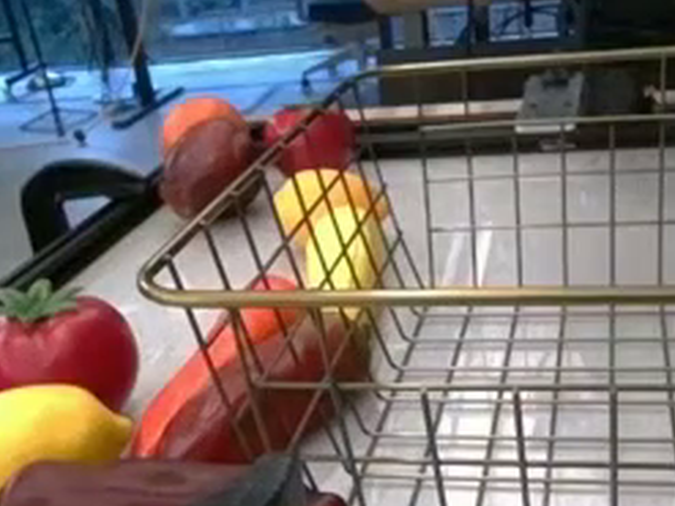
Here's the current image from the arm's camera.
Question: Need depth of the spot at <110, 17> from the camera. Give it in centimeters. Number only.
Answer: 520

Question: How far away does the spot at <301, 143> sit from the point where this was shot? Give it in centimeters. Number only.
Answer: 69

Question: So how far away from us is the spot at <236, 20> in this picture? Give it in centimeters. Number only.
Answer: 515

